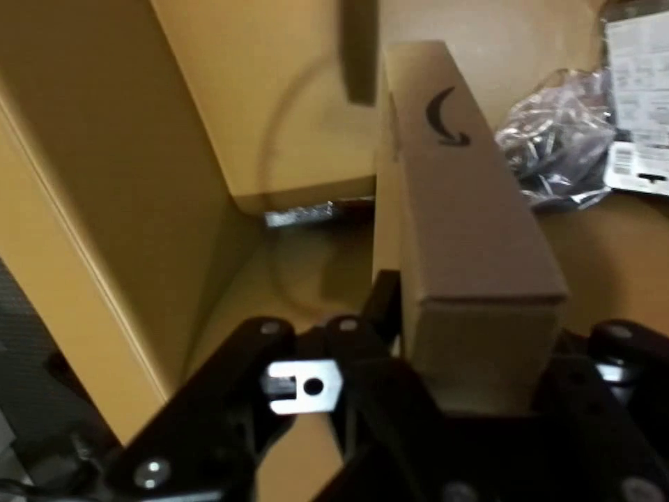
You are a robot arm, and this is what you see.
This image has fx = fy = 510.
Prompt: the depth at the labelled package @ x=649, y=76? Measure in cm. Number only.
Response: 46.5

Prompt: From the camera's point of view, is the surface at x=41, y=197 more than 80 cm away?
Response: No.

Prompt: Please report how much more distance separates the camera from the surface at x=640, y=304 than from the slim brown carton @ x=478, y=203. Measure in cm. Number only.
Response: 31.9

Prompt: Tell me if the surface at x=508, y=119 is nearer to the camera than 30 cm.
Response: No.

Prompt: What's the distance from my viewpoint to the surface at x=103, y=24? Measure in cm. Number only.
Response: 52.1

